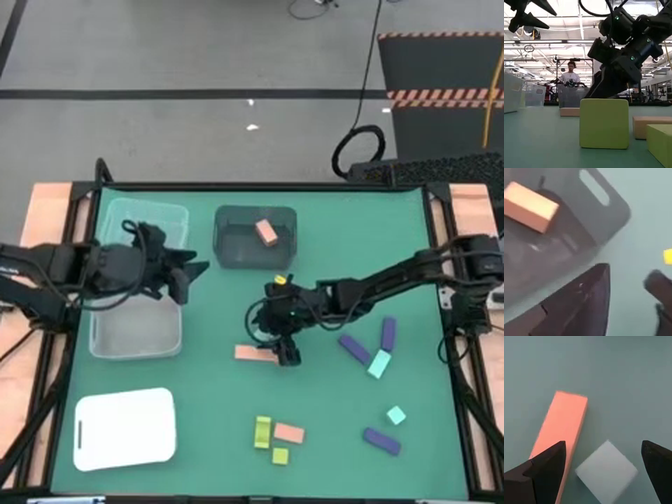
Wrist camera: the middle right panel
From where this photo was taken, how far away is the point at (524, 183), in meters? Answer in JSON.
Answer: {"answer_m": 0.420}
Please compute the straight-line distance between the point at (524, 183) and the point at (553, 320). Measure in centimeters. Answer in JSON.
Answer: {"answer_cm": 37.2}
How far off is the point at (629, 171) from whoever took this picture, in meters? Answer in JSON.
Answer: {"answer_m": 0.542}
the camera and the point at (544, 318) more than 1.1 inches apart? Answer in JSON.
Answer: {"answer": true}
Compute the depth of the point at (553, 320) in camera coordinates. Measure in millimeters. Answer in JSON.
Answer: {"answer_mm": 70}
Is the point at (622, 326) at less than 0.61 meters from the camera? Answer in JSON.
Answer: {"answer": true}
